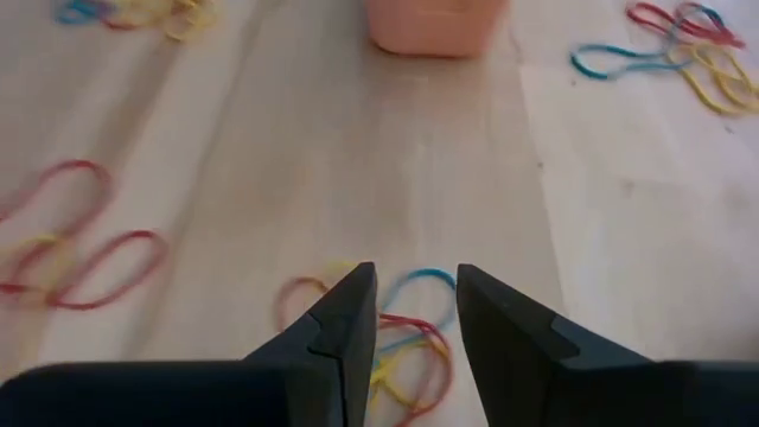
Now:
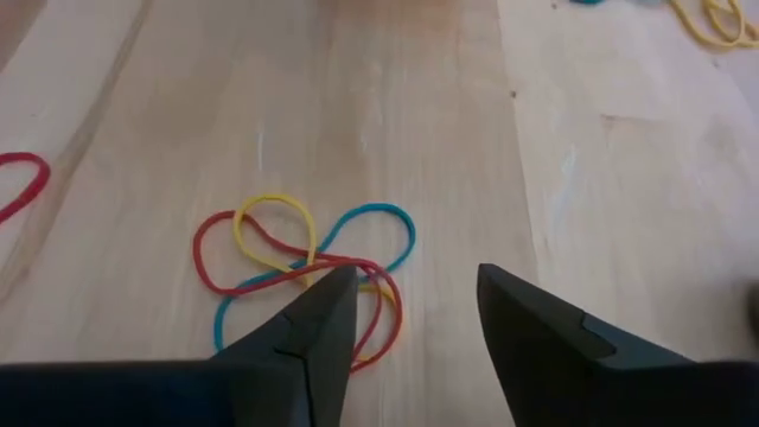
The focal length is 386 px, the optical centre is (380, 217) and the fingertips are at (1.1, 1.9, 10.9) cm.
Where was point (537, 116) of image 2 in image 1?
[563, 185]
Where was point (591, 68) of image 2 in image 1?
[610, 138]
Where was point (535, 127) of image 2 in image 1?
[561, 195]
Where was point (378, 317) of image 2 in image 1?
[432, 371]
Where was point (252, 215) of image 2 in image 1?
[321, 282]
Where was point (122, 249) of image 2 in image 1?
[219, 313]
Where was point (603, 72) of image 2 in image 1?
[621, 142]
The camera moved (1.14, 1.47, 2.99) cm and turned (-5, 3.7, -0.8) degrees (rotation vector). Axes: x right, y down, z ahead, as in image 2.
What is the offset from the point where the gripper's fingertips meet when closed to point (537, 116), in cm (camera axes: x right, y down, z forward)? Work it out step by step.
In image 1: (563, 185)
Lens distortion: small
Corrected for the turn = (563, 185) rotated by (5, -3.7, 0.8) degrees = (536, 154)
Shift in y = 154 - 116 = 38 px
Pixels from centre = 154 - 217 = -63 px
Depth = (focal length × move down - pixels from centre × move ahead) / shift = (386 × 1.47 - (-63) × 2.99) / 38 = (567.42 - (-188.37)) / 38 = 755.79 / 38 = 19.9 cm
Right of the camera = (x - centre x) × depth / focal length = (537 - 380) × 19.9 / 386 = 8.1 cm
Down from the camera = (y - centre y) × depth / focal length = (116 - 217) × 19.9 / 386 = -5.2 cm
Offset = (right, down, depth) - fingertips = (8.1, -5.2, 19.9) - (1.1, 1.9, 10.9) = (7.0, -7.1, 9.0) cm
Between the fingers? no
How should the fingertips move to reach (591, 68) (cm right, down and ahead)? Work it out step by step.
In image 1: (610, 138)
Lens distortion: small
Corrected for the turn = (610, 138) rotated by (5, -3.7, 0.8) degrees = (583, 109)
Shift in y = 109 - 68 = 41 px
Pixels from centre = 109 - 217 = -108 px
Depth = (focal length × move down - pixels from centre × move ahead) / shift = (386 × 1.47 - (-108) × 2.99) / 41 = (567.42 - (-322.92)) / 41 = 890.34 / 41 = 21.7 cm
Right of the camera ≈ 12.0 cm
Down from the camera ≈ -8.5 cm
Offset = (right, down, depth) - fingertips = (12.0, -8.5, 21.7) - (1.1, 1.9, 10.9) = (10.9, -10.4, 10.8) cm
Between the fingers? no
